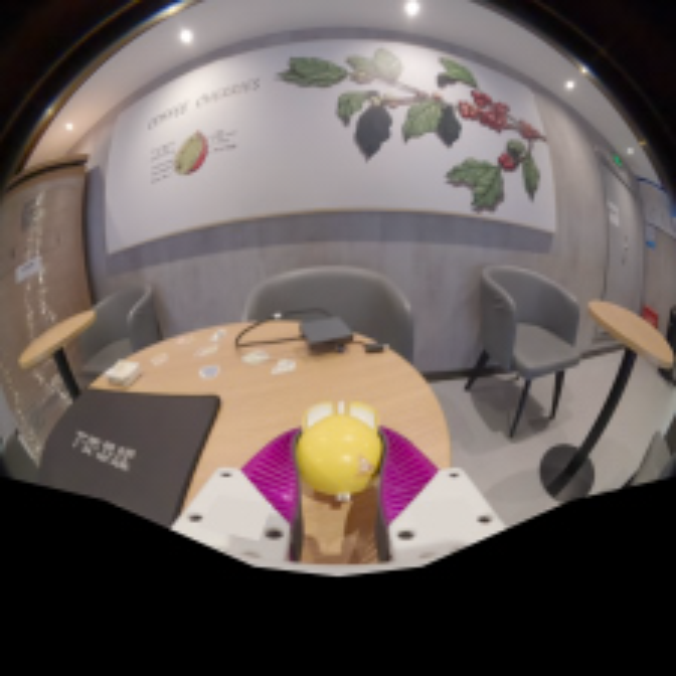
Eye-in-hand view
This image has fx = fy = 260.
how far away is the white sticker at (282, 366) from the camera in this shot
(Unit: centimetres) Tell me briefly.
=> 37.7 cm from the camera.
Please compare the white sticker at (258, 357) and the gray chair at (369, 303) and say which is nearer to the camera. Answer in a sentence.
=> It looks like the white sticker is nearer.
